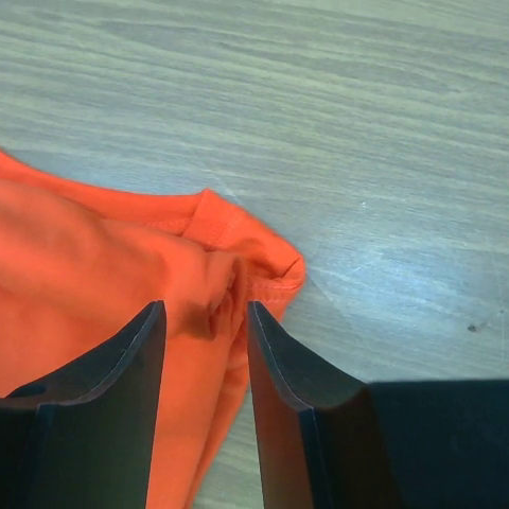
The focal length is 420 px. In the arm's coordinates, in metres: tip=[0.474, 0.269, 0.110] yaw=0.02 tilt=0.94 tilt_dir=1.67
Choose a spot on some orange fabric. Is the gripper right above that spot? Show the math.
Orange fabric: pixel (14, 265)
Where the gripper would land: (219, 305)
Offset right in the image ≈ -0.092 m
Offset up in the image ≈ 0.020 m
Image right, in the arm's axes = (cos(yaw), sin(yaw)) = (cos(0.02), sin(0.02)) = (1.000, 0.020)
Image up, in the arm's axes = (-sin(yaw), cos(yaw)) = (-0.020, 1.000)
Move = offset right × image right + offset up × image up = -0.092 × (1.000, 0.020) + 0.020 × (-0.020, 1.000) = (-0.092, 0.018) m
Target = tip + move = (0.474, 0.269) + (-0.092, 0.018) = (0.382, 0.287) m
Length of the move = √((-0.092)² + 0.018²) = 0.094 m
Lined up (within 0.02 m)? 0.094 ≥ 0.02, so no
